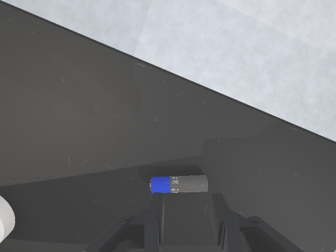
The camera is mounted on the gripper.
How far do I shift left or right to line up with the battery at [179, 184] (millimeters)?

Left 4 millimetres

Measured only along the gripper's pointing direction, how far away from the fingertips is the battery at [179, 184] (millimeters)?

55 millimetres

